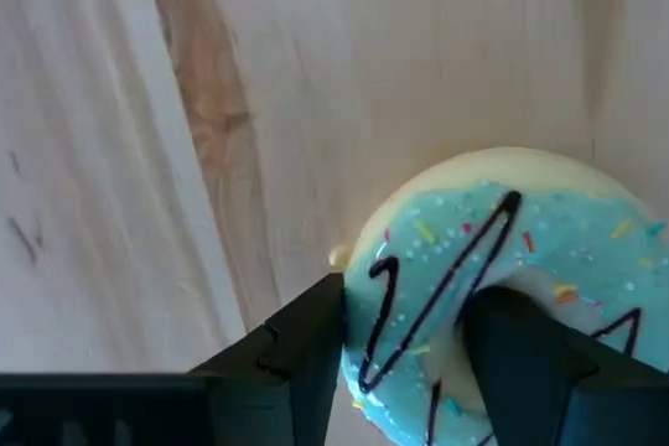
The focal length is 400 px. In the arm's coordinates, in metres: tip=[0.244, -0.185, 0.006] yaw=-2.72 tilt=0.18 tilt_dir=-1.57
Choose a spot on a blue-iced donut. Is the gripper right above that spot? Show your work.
Blue-iced donut: at (533, 279)
Where the gripper would land: (410, 296)
Error right in the image ≈ 0.025 m
Error up in the image ≈ 0.011 m
Image right, in the arm's axes = (cos(yaw), sin(yaw)) = (cos(-2.72), sin(-2.72)) = (-0.912, -0.409)
Image up, in the arm's axes = (-sin(yaw), cos(yaw)) = (0.409, -0.912)
Move = error right × image right + error up × image up = 0.025 × (-0.912, -0.409) + 0.011 × (0.409, -0.912) = (-0.018, -0.020) m
Goal = tip + move = (0.244, -0.185) + (-0.018, -0.020) = (0.226, -0.205) m
Length of the move = √((-0.018)² + (-0.020)²) = 0.027 m
Lined up (within 0.02 m)? 0.027 ≥ 0.02, so no
